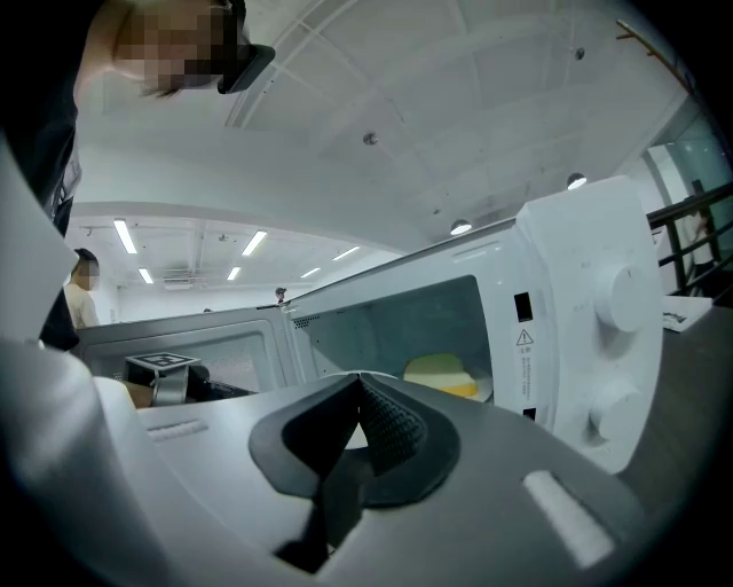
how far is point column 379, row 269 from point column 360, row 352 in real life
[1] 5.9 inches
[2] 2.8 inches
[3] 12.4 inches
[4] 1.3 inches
3
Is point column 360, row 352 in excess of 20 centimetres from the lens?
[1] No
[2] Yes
2
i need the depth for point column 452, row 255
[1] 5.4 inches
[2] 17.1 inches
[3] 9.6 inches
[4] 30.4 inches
1
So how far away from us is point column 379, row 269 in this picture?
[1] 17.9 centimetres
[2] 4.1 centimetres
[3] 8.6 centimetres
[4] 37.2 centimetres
1
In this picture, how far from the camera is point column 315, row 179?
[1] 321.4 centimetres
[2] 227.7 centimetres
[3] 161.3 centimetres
2
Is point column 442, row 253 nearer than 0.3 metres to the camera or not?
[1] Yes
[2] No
1
